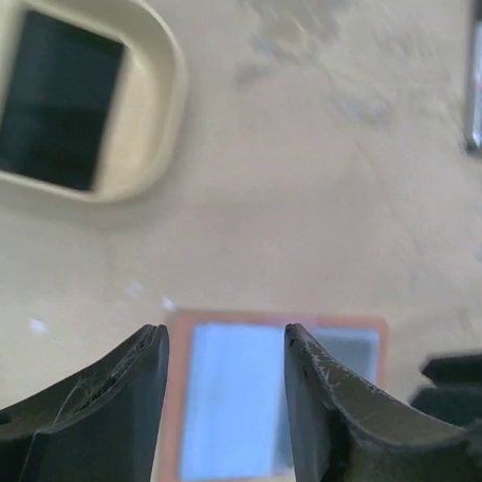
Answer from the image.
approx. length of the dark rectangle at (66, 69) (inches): 3.3
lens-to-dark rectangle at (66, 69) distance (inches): 9.4
